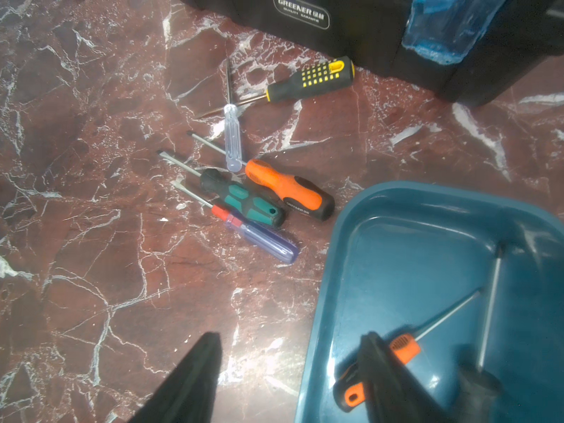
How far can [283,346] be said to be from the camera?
0.24 m

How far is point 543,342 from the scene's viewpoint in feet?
0.53

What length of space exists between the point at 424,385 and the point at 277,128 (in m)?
0.27

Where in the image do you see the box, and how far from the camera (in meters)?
(413, 264), 0.221 meters

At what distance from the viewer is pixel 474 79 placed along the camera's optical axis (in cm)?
19.1

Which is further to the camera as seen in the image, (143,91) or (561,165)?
(143,91)

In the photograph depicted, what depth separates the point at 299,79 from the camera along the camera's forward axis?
24.6 centimetres

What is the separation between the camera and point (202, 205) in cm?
28.2

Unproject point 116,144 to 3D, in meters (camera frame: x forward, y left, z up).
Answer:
(0.319, 0.218, 0.082)

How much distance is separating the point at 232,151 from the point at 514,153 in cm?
27.4

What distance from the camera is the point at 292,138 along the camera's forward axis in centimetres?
26.7

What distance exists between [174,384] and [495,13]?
8.97 inches

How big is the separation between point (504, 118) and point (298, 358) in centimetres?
29.7

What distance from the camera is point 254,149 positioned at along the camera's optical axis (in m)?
0.28

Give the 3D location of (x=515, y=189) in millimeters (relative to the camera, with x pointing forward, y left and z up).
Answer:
(213, -217, 19)

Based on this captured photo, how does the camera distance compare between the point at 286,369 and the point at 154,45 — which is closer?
the point at 286,369

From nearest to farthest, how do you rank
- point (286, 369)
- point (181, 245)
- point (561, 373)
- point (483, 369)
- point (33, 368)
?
point (561, 373)
point (483, 369)
point (286, 369)
point (181, 245)
point (33, 368)

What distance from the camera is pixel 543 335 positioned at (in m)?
0.16
